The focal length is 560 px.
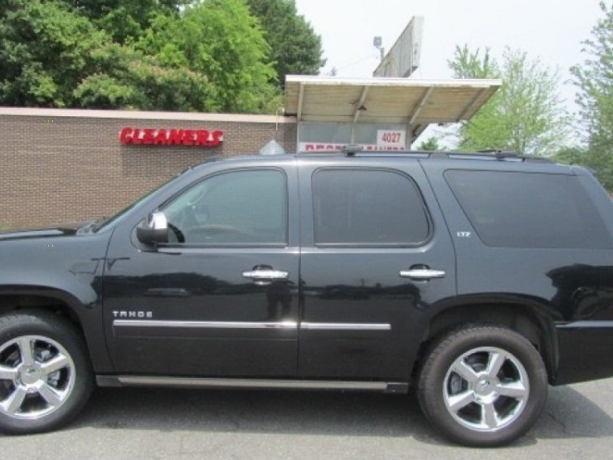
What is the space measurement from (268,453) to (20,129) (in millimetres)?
15760

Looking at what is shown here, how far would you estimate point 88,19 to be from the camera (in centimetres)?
2170

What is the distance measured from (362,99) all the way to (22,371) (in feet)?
43.2

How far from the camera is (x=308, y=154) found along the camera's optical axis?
154 inches

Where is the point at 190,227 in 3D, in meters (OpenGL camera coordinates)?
(-0.76, 0.02, -3.66)

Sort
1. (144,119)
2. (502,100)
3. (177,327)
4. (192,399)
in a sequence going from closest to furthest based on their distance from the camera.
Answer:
(177,327) < (192,399) < (144,119) < (502,100)

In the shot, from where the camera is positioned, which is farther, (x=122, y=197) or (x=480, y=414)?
(x=122, y=197)

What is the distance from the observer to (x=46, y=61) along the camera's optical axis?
20224mm

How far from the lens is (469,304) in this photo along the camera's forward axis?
3.65 meters

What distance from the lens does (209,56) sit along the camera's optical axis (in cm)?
2142

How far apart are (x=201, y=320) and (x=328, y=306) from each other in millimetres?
807

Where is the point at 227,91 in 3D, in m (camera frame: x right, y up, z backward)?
(-3.19, 5.56, -22.75)

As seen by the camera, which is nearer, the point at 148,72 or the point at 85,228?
the point at 85,228

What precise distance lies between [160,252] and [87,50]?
18530 mm

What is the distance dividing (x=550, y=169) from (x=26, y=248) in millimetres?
3490

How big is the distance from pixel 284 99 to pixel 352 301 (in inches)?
530

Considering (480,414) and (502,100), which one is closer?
(480,414)

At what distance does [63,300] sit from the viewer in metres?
3.47

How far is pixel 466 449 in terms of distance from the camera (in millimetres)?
3607

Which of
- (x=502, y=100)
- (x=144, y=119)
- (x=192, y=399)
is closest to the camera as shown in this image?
(x=192, y=399)

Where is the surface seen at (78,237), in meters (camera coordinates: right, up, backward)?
(-1.48, -0.05, -3.57)

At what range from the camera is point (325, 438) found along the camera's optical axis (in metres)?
3.64

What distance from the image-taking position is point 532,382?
361cm
